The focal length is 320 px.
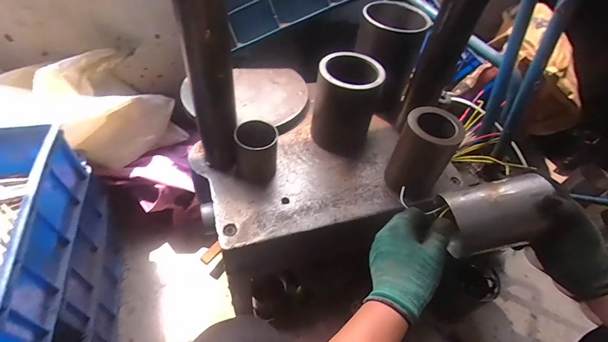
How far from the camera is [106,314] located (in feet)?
2.428

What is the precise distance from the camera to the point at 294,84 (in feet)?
2.385

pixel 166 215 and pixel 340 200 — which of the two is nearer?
pixel 340 200

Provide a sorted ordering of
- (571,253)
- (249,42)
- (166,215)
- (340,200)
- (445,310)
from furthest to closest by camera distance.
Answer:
(166,215), (445,310), (249,42), (340,200), (571,253)

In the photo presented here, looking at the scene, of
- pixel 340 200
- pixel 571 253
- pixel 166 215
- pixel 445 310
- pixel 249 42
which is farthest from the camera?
pixel 166 215

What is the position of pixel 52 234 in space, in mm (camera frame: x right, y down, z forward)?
(-443, 112, 567)

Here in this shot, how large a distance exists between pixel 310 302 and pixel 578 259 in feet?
1.841

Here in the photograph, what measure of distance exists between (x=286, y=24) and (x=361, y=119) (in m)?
0.296

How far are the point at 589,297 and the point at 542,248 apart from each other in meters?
0.074

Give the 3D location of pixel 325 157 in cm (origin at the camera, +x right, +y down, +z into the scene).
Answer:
(4.3, -2.6, 62.1)

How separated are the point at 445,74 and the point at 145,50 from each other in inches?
33.73

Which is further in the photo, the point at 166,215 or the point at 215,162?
the point at 166,215

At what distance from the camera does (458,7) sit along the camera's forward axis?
0.498 metres

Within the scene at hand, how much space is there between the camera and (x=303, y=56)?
0.974m

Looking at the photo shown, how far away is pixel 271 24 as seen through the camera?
71.5cm

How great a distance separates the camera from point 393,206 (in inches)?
21.87

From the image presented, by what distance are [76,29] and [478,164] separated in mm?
1093

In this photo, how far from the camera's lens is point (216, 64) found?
17.22 inches

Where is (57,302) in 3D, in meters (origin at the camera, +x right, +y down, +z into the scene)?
(-0.419, 0.224, 0.545)

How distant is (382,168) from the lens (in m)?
0.602

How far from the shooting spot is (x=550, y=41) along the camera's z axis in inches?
21.64

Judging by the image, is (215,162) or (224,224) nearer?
(224,224)

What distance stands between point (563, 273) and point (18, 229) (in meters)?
0.770
